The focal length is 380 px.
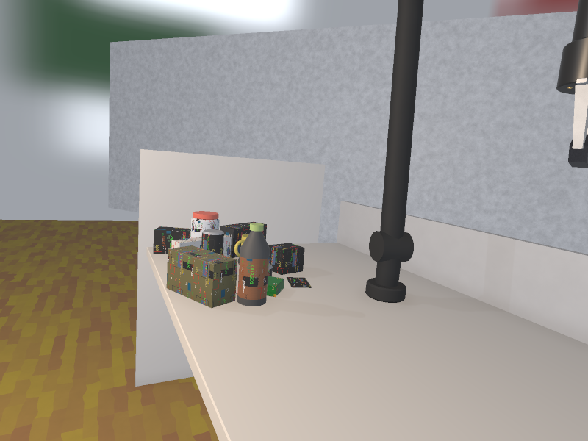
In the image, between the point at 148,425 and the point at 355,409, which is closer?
the point at 355,409

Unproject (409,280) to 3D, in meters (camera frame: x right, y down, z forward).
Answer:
(0.344, 0.178, 1.137)

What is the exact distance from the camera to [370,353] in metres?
0.666

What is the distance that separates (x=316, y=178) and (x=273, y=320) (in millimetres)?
1055

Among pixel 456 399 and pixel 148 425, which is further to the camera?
pixel 148 425

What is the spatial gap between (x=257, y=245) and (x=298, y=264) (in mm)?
322

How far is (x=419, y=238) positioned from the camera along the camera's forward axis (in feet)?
3.929

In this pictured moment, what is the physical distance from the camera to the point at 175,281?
878 millimetres

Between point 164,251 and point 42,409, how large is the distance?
0.770 metres

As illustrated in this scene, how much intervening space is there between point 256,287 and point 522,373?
0.513 metres

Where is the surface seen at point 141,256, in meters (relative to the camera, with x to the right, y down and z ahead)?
(-0.584, 0.136, 1.464)

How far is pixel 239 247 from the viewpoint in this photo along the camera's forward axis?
4.079 feet

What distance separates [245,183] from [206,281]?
2.750ft

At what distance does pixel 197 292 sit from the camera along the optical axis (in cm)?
83.1

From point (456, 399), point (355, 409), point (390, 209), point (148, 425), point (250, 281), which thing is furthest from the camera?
point (148, 425)

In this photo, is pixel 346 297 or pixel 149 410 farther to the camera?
pixel 149 410

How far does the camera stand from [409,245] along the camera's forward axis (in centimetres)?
92.9

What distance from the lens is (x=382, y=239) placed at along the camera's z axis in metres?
0.916

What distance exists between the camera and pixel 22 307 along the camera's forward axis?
2183mm

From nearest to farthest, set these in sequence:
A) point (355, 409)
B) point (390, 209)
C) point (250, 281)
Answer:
point (355, 409)
point (250, 281)
point (390, 209)

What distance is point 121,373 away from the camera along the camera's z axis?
5.314 feet

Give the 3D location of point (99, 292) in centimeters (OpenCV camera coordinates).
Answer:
(-127.0, 47.3, 249.9)

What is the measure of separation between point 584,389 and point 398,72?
71.7cm
